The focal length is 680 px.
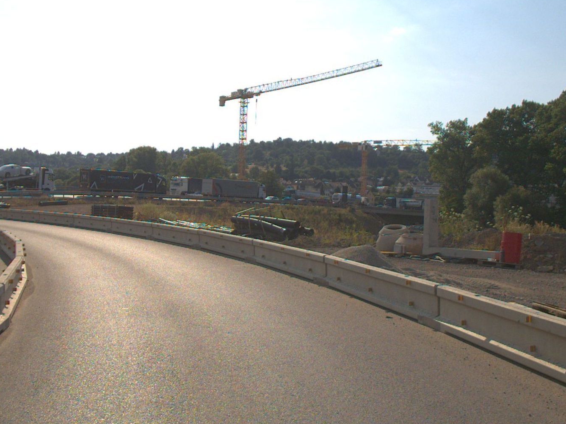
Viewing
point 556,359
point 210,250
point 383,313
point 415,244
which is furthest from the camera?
point 415,244

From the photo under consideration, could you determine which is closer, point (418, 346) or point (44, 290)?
point (418, 346)

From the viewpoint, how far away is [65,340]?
749 centimetres

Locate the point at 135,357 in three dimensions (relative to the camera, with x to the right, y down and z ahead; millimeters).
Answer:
(-1463, 1373, 6712)

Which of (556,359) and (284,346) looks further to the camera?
(284,346)

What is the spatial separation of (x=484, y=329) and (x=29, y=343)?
488cm

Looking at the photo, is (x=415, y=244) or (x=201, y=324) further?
(x=415, y=244)

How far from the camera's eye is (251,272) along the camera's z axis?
1410cm

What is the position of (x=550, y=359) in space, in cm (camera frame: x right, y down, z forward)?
(239, 126, 627)

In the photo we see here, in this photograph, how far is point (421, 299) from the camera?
8.95m

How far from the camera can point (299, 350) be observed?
712cm

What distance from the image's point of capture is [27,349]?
7.00 meters

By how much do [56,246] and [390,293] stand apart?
13.4 meters

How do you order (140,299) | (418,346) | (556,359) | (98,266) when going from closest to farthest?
(556,359), (418,346), (140,299), (98,266)

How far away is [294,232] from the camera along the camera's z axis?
107ft

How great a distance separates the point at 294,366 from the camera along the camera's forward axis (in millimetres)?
6426

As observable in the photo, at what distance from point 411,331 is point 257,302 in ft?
9.19

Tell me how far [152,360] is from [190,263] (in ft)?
30.1

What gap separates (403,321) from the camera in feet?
28.8

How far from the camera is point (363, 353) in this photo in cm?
699

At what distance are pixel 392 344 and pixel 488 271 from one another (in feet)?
36.4

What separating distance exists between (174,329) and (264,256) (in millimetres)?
7413

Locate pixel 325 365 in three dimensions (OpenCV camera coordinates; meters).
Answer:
(0.39, 1.37, 6.46)
